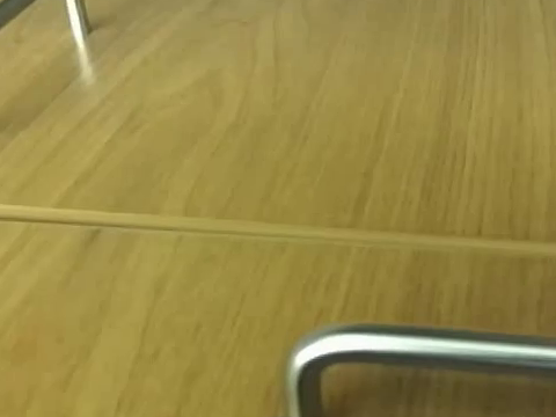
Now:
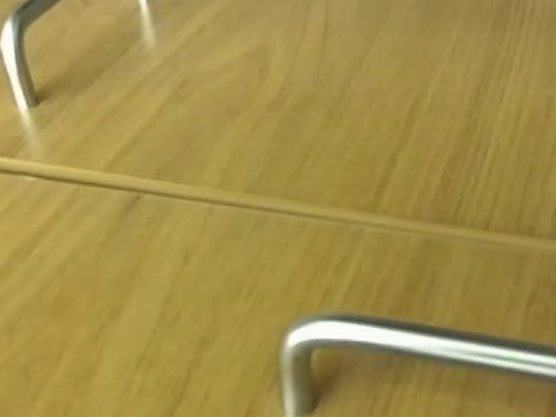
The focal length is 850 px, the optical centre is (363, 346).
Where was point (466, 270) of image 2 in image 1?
[465, 278]
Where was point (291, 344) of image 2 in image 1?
[298, 364]
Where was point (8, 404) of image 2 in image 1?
out of view
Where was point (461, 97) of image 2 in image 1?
[428, 110]
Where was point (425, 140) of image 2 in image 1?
[398, 153]
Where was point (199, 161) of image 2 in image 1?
[160, 190]
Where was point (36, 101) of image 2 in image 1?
out of view
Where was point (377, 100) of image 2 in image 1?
[341, 118]
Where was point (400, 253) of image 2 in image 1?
[392, 266]
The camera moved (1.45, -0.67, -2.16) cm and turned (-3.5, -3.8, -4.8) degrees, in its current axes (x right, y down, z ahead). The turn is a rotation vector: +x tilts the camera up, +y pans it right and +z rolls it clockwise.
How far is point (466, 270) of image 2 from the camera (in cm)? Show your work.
Match in image 1: (465, 278)
Lens distortion: small
Without the rotation = (465, 278) rotated by (3.5, 3.8, 4.8) degrees = (531, 236)
Disparity in x = 531 - 466 = 65 px
Pixels from centre = 531 - 363 = 168 px
Depth = (focal length × move right - pixels from centre × move ahead) / disparity = (850 × 1.45 - 168 × (-2.16)) / 65 = (1232.5 - (-362.88)) / 65 = 1595.38 / 65 = 24.5 cm
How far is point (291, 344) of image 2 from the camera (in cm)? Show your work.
Match in image 1: (298, 364)
Lens distortion: small
Without the rotation = (298, 364) rotated by (3.5, 3.8, 4.8) degrees = (355, 309)
Disparity in x = 355 - 291 = 64 px
Pixels from centre = 355 - 363 = -8 px
Depth = (focal length × move right - pixels from centre × move ahead) / disparity = (850 × 1.45 - (-8) × (-2.16)) / 64 = (1232.5 - 17.28) / 64 = 1215.22 / 64 = 19.0 cm
